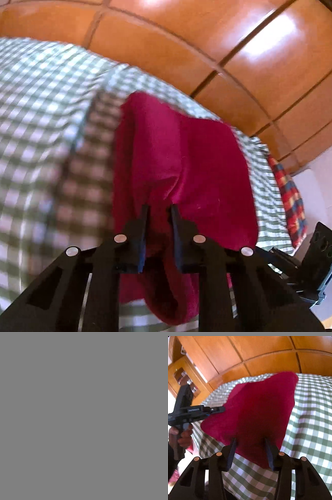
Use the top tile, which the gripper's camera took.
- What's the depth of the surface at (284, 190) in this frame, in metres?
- 0.527 metres
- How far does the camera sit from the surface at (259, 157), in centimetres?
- 57.2 centimetres
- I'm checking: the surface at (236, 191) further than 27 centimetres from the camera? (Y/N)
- N
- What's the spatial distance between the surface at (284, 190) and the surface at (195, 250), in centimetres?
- 67.7 centimetres
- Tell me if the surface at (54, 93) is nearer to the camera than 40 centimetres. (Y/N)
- Y
